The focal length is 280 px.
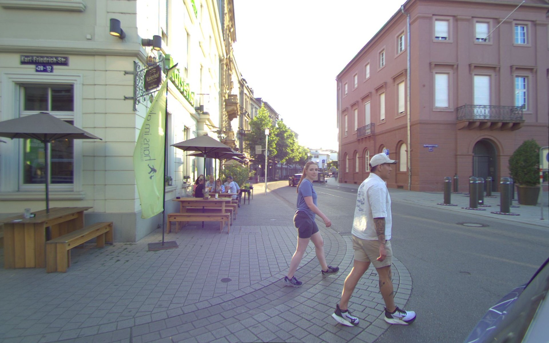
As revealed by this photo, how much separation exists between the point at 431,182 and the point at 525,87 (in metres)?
10.6

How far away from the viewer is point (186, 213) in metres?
7.91

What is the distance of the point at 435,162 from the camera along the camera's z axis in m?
21.1

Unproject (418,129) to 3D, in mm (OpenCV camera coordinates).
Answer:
(11116, -2841, 21383)

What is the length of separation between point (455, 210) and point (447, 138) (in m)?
13.1

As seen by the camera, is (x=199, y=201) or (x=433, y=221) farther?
(x=433, y=221)

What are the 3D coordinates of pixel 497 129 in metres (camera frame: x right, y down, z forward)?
(17.14, -2.84, 21.45)

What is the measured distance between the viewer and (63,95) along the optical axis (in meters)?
7.24

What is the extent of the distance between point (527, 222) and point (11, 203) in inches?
504

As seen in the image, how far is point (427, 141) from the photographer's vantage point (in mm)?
21103

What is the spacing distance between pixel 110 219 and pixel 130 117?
214cm

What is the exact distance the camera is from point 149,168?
17.3 feet

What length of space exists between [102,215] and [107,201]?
29 cm

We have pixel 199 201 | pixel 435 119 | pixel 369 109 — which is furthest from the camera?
pixel 369 109

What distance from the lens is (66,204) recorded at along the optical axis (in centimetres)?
603

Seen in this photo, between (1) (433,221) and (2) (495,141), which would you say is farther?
(2) (495,141)

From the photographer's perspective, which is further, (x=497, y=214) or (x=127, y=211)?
(x=497, y=214)

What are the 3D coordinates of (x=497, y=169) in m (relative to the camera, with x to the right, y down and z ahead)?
(17.50, 0.12, 21.89)

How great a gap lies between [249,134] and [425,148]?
26306 mm

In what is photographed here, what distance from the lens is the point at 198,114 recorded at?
13.3 meters

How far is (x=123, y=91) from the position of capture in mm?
6129

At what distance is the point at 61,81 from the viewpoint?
607 cm

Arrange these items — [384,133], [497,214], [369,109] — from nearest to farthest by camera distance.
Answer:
[497,214] < [384,133] < [369,109]
